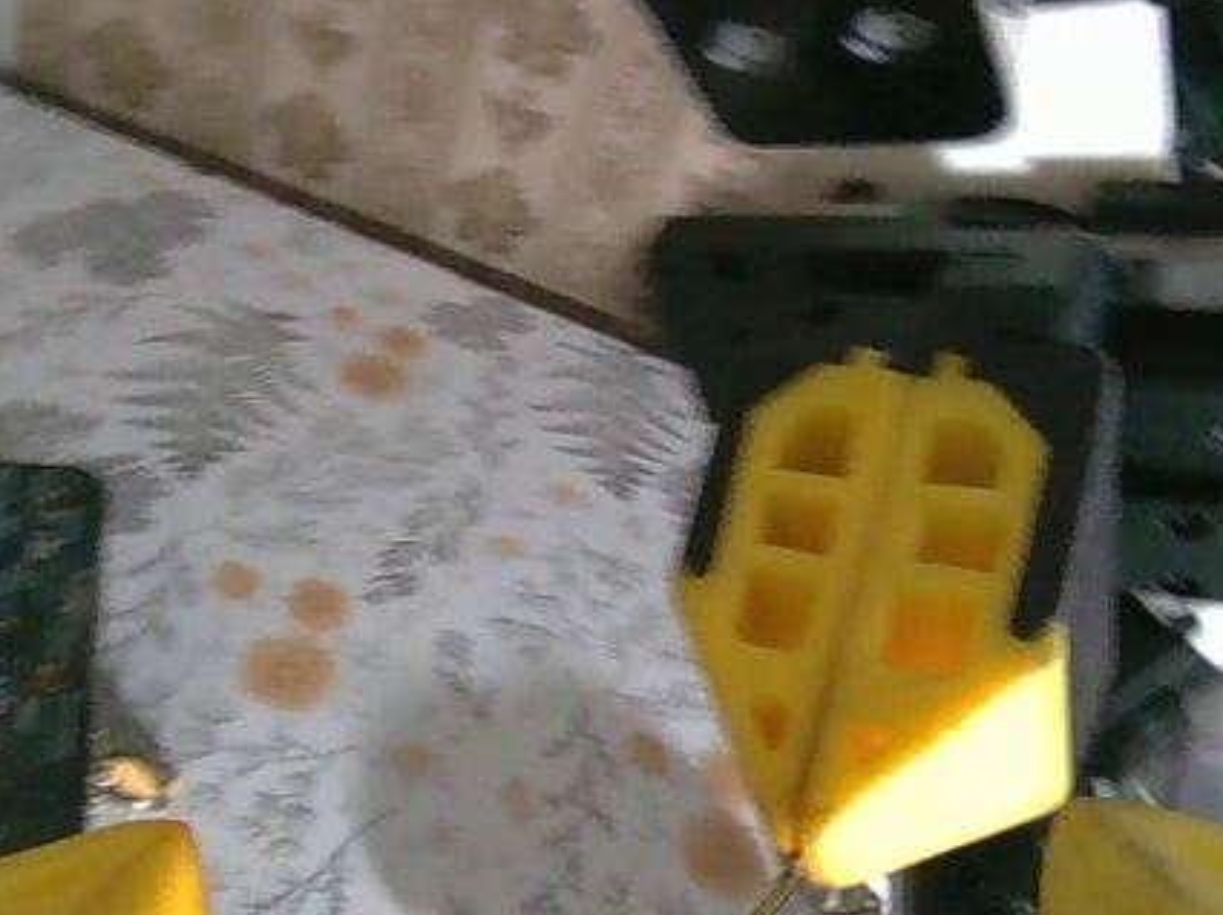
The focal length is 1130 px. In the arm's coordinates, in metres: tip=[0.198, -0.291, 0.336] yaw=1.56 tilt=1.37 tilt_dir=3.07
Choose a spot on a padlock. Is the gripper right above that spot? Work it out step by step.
Padlock: pixel (128, 778)
Where the gripper would land: below the image
Gap right in the image ≈ -0.099 m
Gap up in the image ≈ 0.190 m
Image right, in the arm's axes = (cos(yaw), sin(yaw)) = (cos(1.56), sin(1.56)) = (0.011, 1.000)
Image up, in the arm's axes = (-sin(yaw), cos(yaw)) = (-1.000, 0.011)
Move = gap right · image right + gap up · image up = -0.099 · (0.011, 1.000) + 0.190 · (-1.000, 0.011) = (-0.191, -0.097) m
Goal = tip + move = (0.198, -0.291) + (-0.191, -0.097) = (0.007, -0.388) m
Length of the move = √((-0.191)² + (-0.097)²) = 0.214 m
Lined up (within 0.02 m)? 0.214 ≥ 0.02, so no
